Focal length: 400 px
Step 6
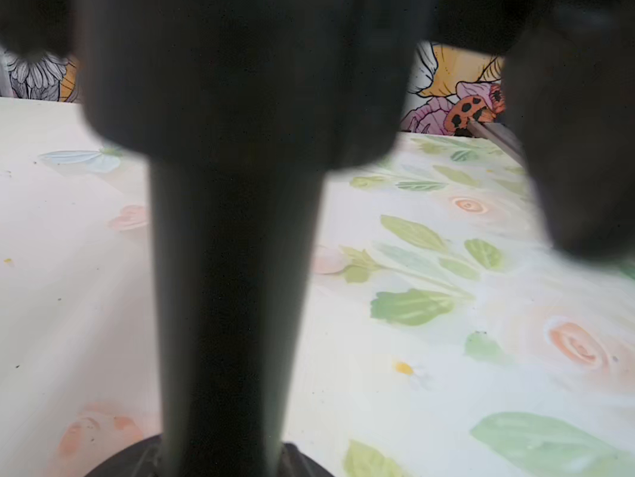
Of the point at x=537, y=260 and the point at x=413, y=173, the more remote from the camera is the point at x=413, y=173.
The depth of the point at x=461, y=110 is 60.6 cm.
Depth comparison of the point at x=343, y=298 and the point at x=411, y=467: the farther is the point at x=343, y=298.
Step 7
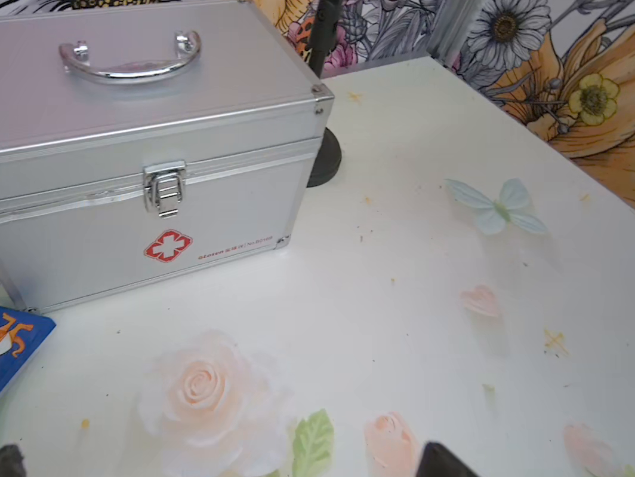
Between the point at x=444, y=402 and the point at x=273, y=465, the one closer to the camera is the point at x=273, y=465.
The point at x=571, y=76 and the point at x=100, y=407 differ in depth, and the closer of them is the point at x=100, y=407.
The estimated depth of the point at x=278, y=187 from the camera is 33.4 cm.
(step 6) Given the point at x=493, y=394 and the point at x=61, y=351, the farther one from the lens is the point at x=493, y=394.
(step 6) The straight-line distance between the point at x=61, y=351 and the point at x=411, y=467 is 15.2 cm.
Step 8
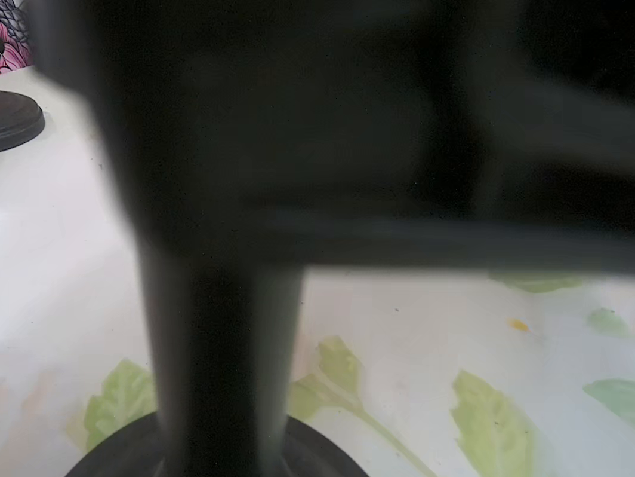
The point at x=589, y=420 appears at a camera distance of 18.4 cm.
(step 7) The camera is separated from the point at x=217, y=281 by 36.8 cm.
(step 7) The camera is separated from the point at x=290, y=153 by 31.2 cm.
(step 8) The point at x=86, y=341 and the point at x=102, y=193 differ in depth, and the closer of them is the point at x=86, y=341.
